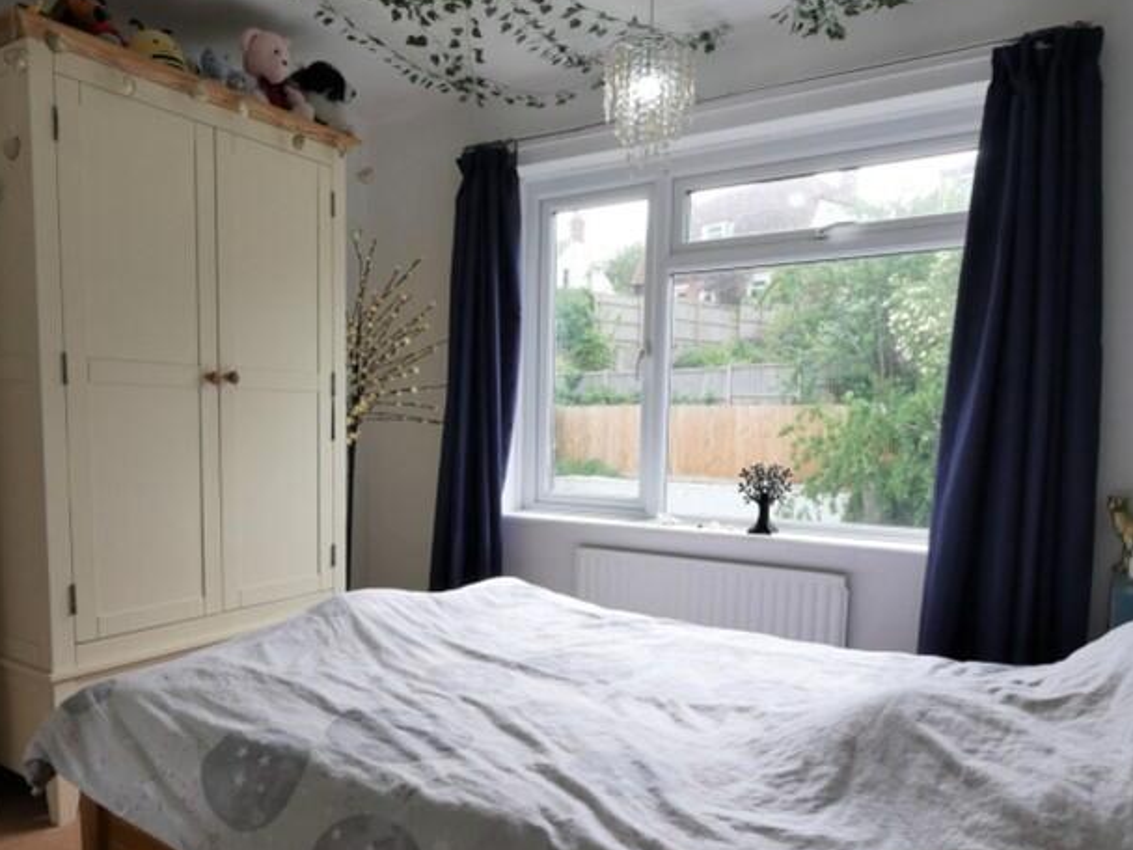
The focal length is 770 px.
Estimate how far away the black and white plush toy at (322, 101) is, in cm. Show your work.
Endpoints: (306, 63), (351, 134)
Real span ≈ 28.2 cm
Apparent span = sqrt((351 - 306)^2 + (134 - 63)^2) = 84 px
Distance from the camera = focal length * real span / apparent span = 770 * 28.2 / 84 = 258.5 cm
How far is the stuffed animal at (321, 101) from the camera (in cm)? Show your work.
Endpoints: (306, 63), (350, 134)
Real span ≈ 28.2 cm
Apparent span = sqrt((350 - 306)^2 + (134 - 63)^2) = 84 px
Distance from the camera = focal length * real span / apparent span = 770 * 28.2 / 84 = 258.5 cm
